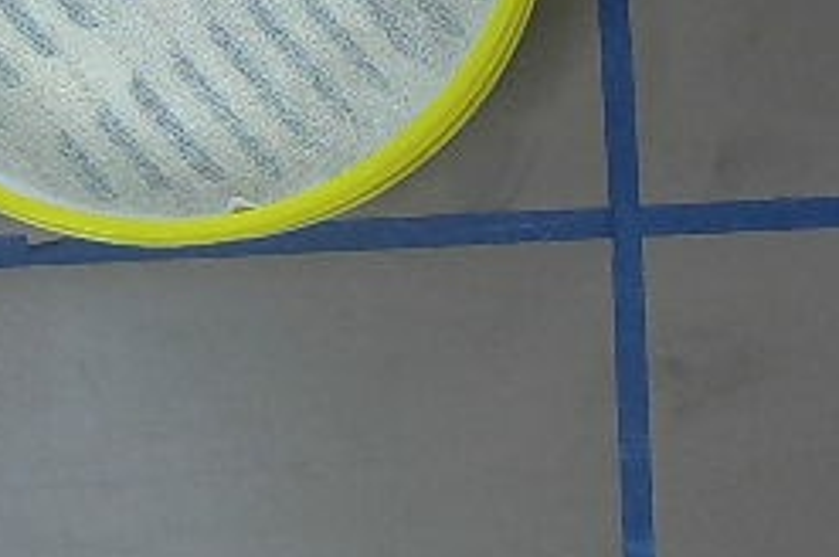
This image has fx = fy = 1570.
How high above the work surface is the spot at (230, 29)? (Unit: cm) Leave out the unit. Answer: 1.9
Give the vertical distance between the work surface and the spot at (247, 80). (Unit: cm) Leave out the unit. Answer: 1.9
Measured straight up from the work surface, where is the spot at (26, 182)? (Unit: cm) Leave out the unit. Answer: 3.9
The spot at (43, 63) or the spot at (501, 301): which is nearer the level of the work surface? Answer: spot at (501, 301)
